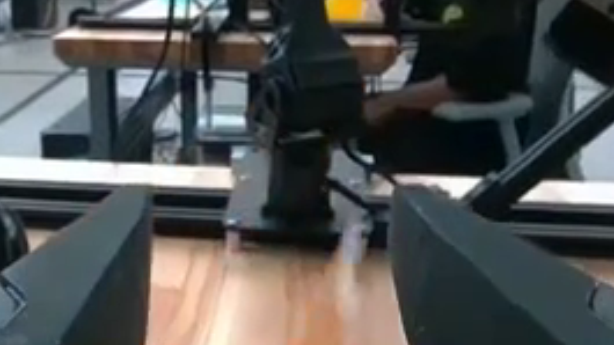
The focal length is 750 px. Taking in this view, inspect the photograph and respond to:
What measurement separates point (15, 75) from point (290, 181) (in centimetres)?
425.6

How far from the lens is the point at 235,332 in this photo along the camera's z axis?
53.9 centimetres

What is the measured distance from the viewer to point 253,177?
2.463ft

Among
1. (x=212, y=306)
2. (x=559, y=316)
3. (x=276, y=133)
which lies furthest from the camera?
(x=276, y=133)

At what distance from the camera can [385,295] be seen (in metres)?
0.60

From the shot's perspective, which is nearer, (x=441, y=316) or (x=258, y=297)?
(x=441, y=316)

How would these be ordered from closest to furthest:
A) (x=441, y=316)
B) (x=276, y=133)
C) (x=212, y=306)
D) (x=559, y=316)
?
1. (x=559, y=316)
2. (x=441, y=316)
3. (x=212, y=306)
4. (x=276, y=133)

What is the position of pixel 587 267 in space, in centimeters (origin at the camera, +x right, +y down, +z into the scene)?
(22.7, 7.6, 65.6)

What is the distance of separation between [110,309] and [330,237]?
584 mm

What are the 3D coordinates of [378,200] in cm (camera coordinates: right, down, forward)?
(6.2, 2.3, 69.5)

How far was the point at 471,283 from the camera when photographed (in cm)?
8.4

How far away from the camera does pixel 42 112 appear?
375.2 centimetres

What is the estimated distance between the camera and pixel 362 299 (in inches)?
23.24

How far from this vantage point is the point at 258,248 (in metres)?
0.66

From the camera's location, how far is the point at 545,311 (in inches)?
2.87

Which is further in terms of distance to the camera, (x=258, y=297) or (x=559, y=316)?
(x=258, y=297)

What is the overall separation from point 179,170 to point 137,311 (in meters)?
0.73

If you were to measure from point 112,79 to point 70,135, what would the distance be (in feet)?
1.36

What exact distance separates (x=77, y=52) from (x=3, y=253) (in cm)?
139.3

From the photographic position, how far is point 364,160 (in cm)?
69.1

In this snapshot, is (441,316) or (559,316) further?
(441,316)

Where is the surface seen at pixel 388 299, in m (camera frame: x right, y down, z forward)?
(0.059, 0.095, 0.592)

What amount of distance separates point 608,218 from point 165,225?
0.39 m
